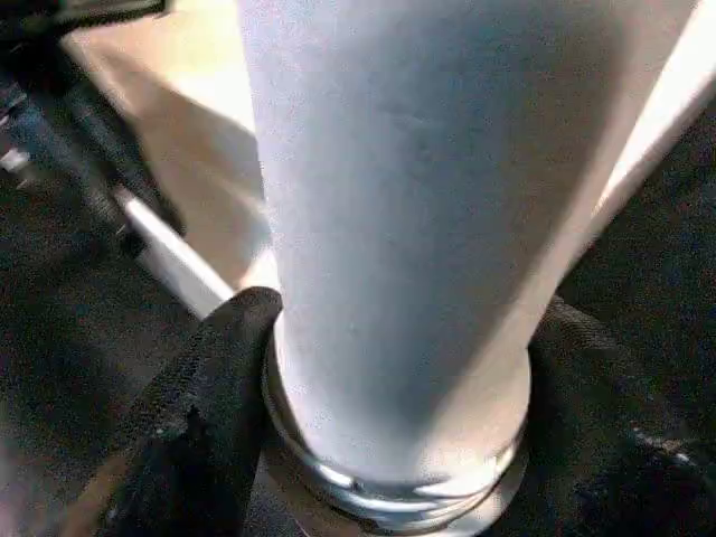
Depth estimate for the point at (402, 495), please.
about 7.6cm
